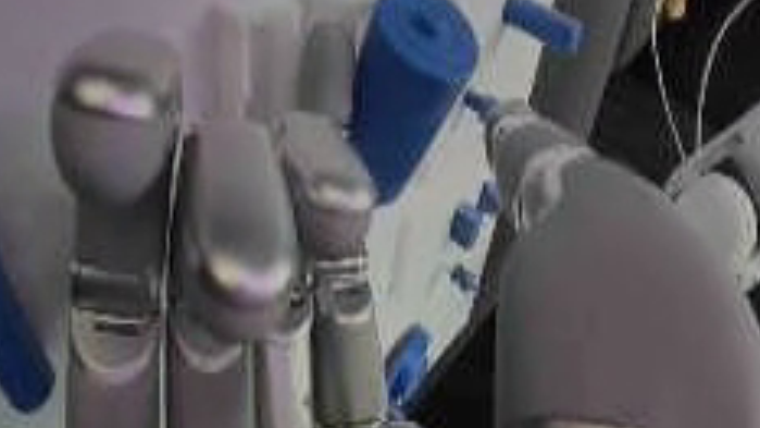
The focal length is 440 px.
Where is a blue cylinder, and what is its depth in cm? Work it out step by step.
Location: (409, 76)
Endpoints: (357, 65), (444, 117)
Size in the image = sqrt((444 - 357)**2 + (117 - 65)**2) = 101 px
Physical size ~ 3.0 cm
Depth = focal length * physical size / size in the image = 440 * 3.0 / 101 = 13.1 cm
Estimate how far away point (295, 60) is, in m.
0.140
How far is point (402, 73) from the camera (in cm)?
13.0
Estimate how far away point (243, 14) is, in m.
0.120
